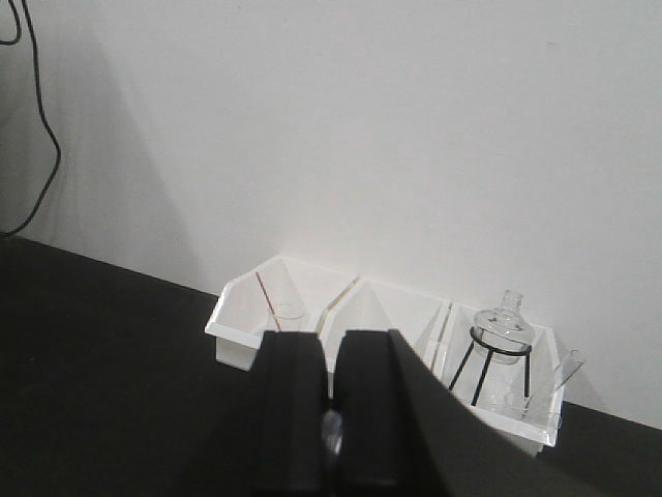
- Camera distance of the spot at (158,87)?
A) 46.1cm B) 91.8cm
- B
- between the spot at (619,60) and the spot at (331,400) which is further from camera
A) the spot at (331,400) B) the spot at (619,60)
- B
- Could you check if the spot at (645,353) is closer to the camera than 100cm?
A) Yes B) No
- A
